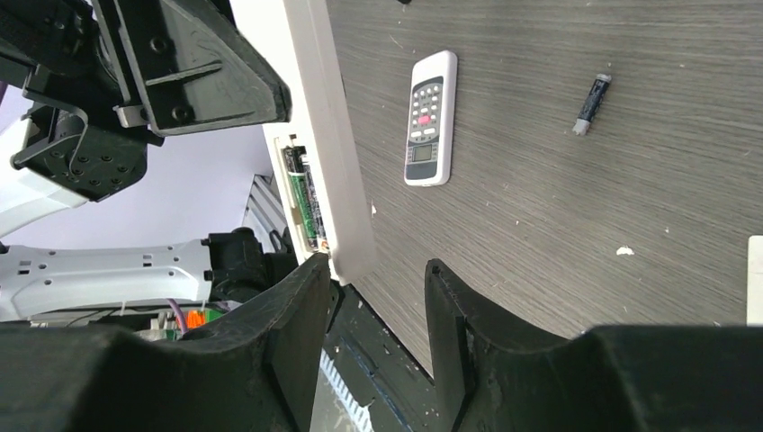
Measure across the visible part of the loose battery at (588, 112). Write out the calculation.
Real span ≈ 4.3 cm
Edge pixels: (578, 134), (606, 74)
Apparent span = sqrt((606 - 578)^2 + (134 - 74)^2) = 66 px
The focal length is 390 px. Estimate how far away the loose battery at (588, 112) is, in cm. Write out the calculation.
Depth = focal length * real span / apparent span = 390 * 4.3 / 66 = 25.4 cm
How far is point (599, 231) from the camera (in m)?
0.267
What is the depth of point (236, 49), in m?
0.140
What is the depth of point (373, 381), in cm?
44.1
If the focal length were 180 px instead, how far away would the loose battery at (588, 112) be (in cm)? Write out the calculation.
Depth = focal length * real span / apparent span = 180 * 4.3 / 66 = 11.7 cm
